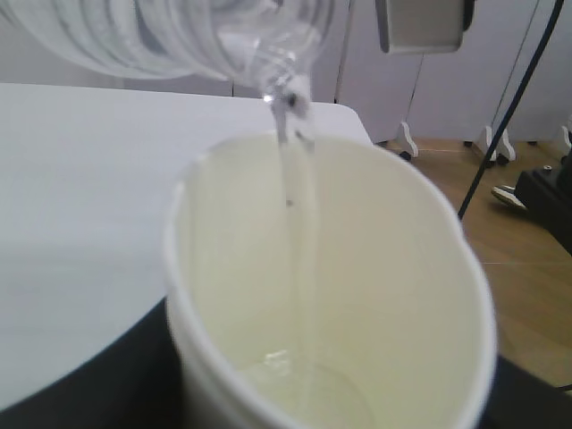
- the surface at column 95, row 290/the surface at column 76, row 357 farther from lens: The surface at column 95, row 290
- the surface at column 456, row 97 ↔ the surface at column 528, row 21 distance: 44 cm
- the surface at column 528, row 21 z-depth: 200 cm
